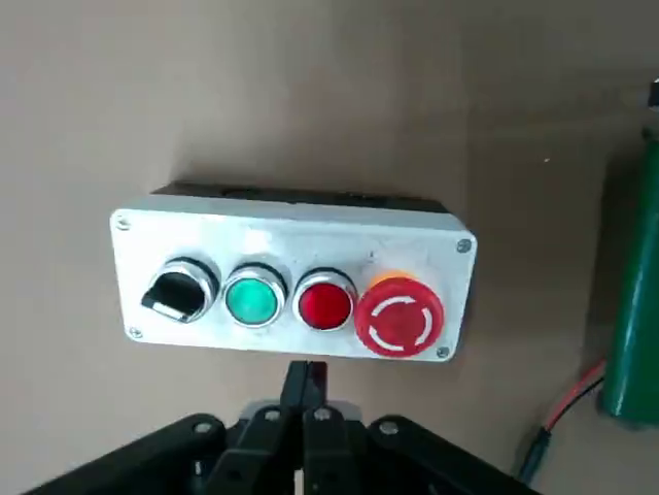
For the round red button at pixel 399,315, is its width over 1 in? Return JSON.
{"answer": true}
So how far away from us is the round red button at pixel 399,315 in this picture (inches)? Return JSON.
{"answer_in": 6.7}
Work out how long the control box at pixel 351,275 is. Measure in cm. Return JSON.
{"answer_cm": 16.8}
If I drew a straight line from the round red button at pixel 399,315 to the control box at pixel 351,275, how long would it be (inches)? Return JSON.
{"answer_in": 1.2}
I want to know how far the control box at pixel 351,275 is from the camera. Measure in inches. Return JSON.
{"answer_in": 7.4}
